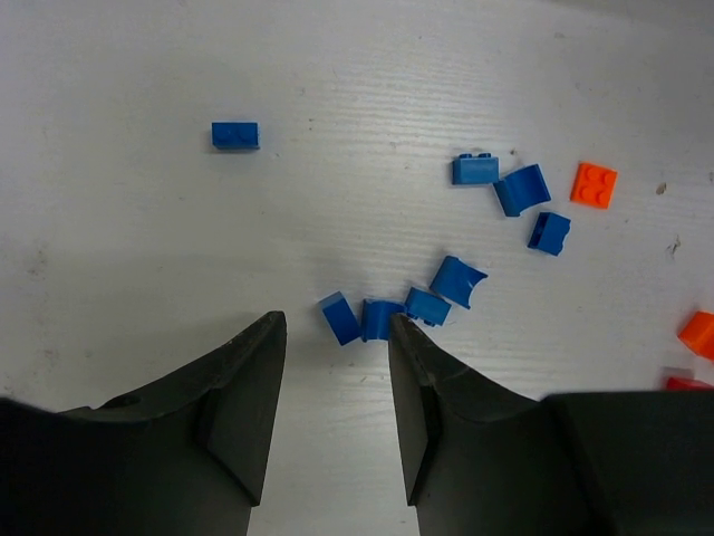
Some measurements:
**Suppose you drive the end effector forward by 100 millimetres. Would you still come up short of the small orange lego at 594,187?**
no

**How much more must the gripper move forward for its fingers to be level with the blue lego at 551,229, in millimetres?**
42 millimetres

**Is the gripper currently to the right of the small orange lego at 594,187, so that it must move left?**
no

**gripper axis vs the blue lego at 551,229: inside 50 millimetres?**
no

